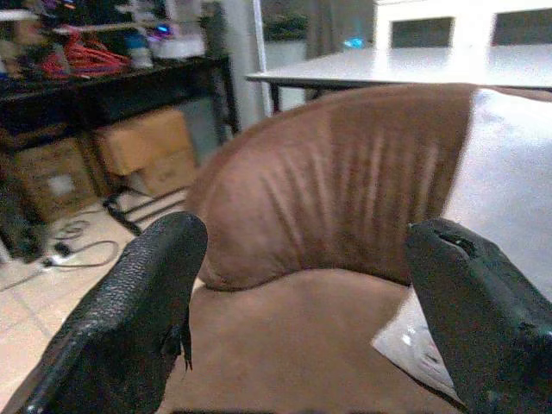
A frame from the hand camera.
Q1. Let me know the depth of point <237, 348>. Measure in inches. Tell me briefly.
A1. It's roughly 23.0 in from the lens.

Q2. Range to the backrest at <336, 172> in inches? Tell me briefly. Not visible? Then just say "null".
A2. I'd estimate 28.2 in.

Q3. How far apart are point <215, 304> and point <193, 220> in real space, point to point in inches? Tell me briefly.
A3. It's about 25.4 in.

